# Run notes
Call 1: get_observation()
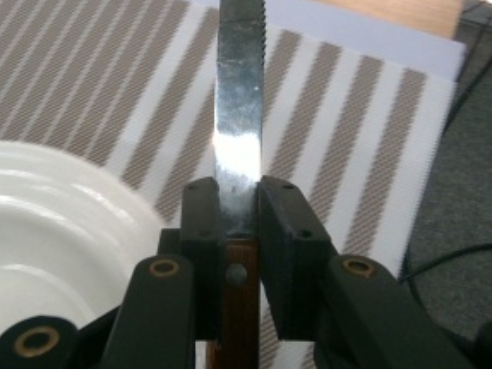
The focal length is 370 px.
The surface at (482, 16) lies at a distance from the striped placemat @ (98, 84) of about 1120 millimetres.
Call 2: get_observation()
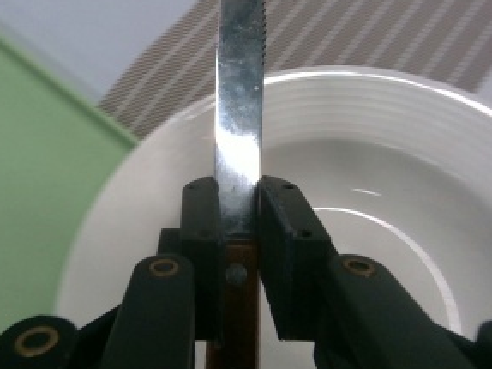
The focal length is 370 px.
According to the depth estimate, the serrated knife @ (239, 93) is 101 millimetres from the camera.
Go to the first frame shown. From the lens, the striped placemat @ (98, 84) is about 199 millimetres away.
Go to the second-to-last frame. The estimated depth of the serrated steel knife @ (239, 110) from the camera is 99 millimetres.
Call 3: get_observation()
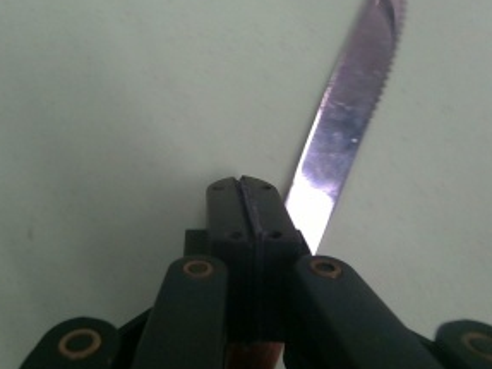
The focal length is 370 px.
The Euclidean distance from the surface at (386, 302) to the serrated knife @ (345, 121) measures 55 millimetres.
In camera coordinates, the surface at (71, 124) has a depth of 110 millimetres.
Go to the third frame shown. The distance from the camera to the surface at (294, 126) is 116 millimetres.
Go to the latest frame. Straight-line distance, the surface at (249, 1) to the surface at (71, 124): 68 millimetres.
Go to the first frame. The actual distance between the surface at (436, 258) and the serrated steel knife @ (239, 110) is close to 857 millimetres.
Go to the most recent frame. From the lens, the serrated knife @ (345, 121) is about 117 millimetres away.
